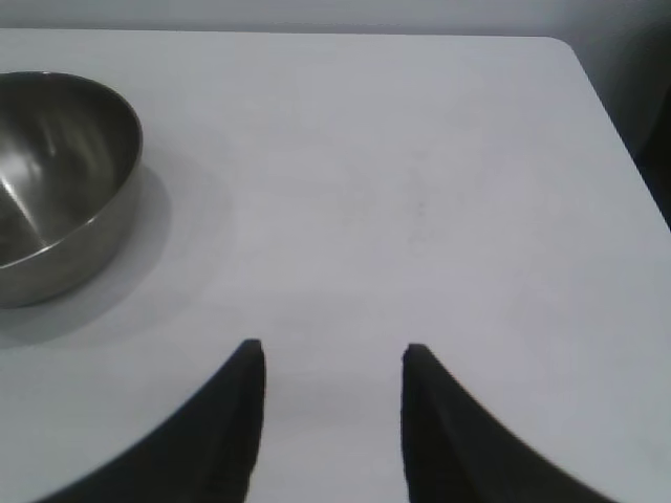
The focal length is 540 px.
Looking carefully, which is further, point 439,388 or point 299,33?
point 299,33

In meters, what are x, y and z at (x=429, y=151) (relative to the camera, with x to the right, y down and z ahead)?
(0.054, -0.053, 0.323)

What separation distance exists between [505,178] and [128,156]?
0.20 m

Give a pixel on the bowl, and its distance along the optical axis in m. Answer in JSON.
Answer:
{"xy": [62, 199], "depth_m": 0.285}

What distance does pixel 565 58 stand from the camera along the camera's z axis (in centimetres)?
38.7

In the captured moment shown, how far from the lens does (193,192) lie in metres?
0.30

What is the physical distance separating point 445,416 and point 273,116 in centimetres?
28.6

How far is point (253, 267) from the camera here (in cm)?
26.8

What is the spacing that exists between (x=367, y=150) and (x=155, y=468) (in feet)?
0.89

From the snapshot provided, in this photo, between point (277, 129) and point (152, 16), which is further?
point (152, 16)

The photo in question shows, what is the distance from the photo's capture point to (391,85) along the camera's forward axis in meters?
0.37

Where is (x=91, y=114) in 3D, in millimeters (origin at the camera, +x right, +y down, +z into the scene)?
(-124, -63, 272)

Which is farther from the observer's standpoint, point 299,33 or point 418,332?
point 299,33

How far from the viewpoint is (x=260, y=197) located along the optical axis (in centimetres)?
30.0

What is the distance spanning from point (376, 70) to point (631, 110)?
0.869 feet

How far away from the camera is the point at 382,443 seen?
0.693ft

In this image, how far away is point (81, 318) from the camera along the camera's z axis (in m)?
0.25

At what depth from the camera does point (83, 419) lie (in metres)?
0.22
